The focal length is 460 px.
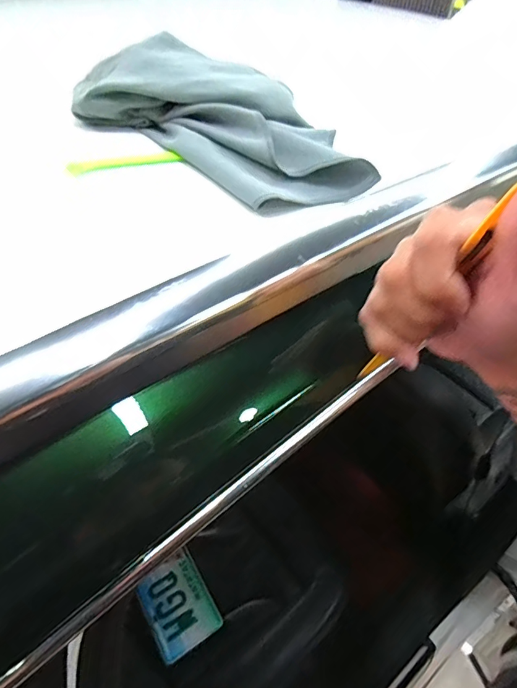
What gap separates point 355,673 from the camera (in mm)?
1046

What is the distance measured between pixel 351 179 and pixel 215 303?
0.173m

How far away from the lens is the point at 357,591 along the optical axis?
1.135 metres

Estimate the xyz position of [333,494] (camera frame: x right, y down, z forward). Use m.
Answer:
(0.194, 0.389, 1.184)

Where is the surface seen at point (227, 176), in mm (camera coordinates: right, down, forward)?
(-23, -127, 348)

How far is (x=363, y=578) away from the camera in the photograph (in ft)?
3.747

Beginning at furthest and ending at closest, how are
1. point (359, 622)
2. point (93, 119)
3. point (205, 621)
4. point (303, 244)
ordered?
point (359, 622)
point (205, 621)
point (93, 119)
point (303, 244)

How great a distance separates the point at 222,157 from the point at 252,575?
961 mm

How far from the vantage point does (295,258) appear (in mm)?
272

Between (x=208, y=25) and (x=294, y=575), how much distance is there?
4.095ft

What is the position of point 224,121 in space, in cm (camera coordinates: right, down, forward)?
(-2.8, -18.0, 37.1)

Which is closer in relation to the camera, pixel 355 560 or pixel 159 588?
pixel 159 588

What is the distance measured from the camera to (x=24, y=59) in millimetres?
1066

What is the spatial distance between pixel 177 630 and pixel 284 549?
0.941 feet

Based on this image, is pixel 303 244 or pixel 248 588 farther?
pixel 248 588

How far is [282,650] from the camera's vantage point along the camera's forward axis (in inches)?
39.51

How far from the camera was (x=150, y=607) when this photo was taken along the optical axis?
101.2cm

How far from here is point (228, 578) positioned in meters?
1.039

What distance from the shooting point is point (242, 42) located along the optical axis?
95.2cm

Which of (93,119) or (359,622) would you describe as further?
(359,622)

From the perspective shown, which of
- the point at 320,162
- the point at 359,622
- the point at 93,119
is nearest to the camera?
the point at 320,162

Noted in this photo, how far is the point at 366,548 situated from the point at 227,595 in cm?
37.1

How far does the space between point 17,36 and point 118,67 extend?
95.0cm
